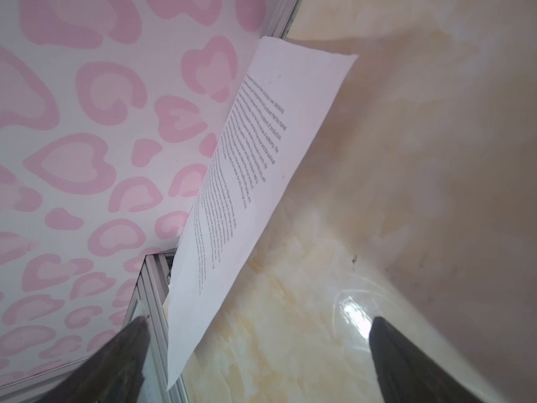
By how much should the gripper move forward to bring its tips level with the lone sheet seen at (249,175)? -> 10.6 centimetres
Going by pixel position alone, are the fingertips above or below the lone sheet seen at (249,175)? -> Below
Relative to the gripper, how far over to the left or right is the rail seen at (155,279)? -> Left 15.3 centimetres
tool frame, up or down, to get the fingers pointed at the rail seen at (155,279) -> Down
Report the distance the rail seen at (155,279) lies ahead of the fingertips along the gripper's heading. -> 20.1 centimetres
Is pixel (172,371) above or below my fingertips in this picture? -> Below
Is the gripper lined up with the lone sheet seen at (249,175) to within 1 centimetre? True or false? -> False
